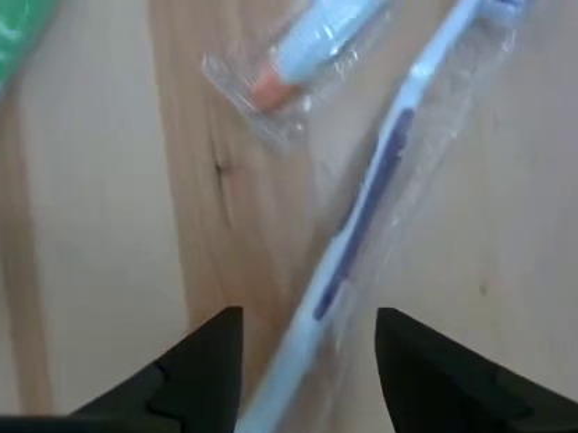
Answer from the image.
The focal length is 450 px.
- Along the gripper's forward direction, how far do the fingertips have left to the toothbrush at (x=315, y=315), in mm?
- Something like 5 millimetres.
